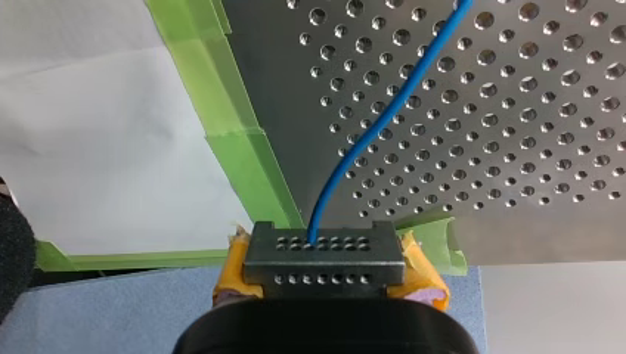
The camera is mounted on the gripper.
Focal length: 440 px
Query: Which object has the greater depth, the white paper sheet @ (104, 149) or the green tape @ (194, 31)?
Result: the white paper sheet
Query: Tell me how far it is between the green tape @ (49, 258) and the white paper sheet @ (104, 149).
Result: approx. 217 mm
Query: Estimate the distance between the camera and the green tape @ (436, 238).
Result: approx. 337 mm
